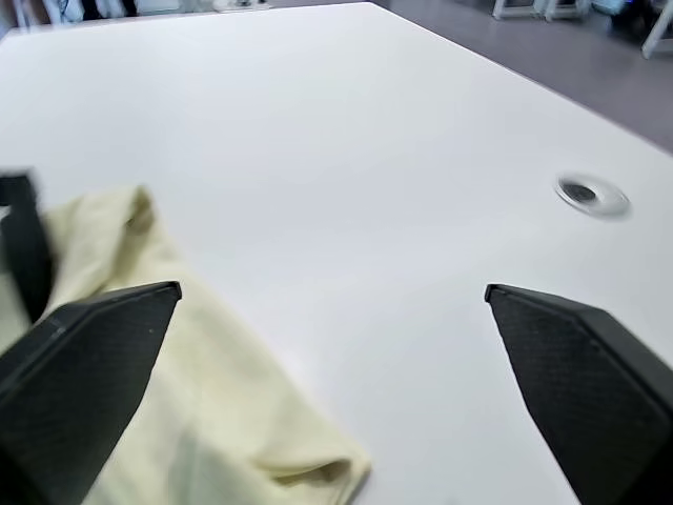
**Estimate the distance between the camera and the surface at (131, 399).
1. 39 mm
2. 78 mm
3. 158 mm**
2. 78 mm

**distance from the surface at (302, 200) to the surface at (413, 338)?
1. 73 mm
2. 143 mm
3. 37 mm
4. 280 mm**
2. 143 mm

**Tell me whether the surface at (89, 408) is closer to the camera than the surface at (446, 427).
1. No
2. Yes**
2. Yes

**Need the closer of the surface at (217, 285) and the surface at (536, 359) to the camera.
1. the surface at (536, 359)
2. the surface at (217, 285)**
1. the surface at (536, 359)

